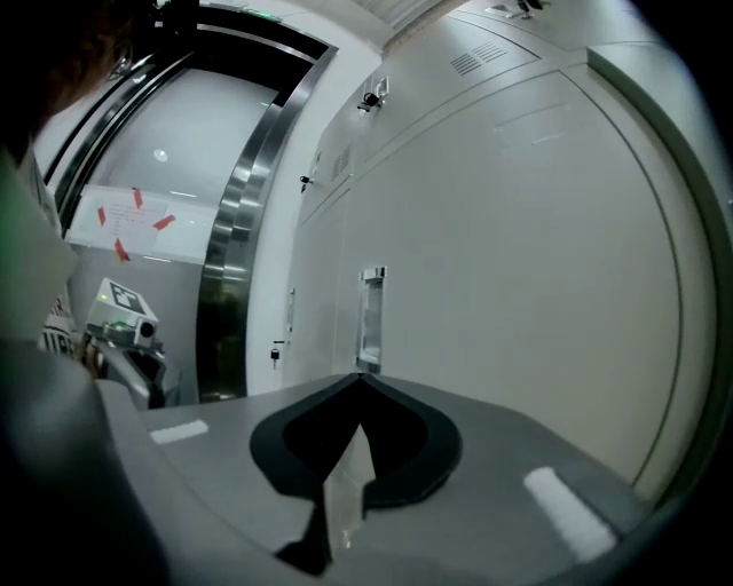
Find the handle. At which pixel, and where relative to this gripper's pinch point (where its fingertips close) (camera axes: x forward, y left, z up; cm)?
(369, 303), offset (7.6, -1.0, 3.8)

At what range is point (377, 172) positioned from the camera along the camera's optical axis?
20.2cm

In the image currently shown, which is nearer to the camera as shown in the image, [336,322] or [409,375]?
[409,375]

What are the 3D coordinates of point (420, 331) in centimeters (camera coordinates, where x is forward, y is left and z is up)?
(13.0, -4.3, -3.3)

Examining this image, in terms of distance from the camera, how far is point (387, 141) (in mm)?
194

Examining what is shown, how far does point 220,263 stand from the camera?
520 millimetres

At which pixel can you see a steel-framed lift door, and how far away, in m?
[235,230], 0.394 m

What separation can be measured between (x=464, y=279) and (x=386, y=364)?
10.0 cm

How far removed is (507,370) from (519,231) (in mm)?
82

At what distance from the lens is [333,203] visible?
0.975ft

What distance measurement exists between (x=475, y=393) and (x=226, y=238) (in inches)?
31.06

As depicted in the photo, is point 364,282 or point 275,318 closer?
point 364,282

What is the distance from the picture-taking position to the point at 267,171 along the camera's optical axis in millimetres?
443

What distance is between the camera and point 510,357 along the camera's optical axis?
7.9 centimetres

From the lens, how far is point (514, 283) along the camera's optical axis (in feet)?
0.27

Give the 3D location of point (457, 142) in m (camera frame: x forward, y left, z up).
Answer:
(0.114, -0.080, 0.130)

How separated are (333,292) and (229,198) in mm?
689

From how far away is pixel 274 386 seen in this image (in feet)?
1.41

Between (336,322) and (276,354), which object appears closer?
(336,322)
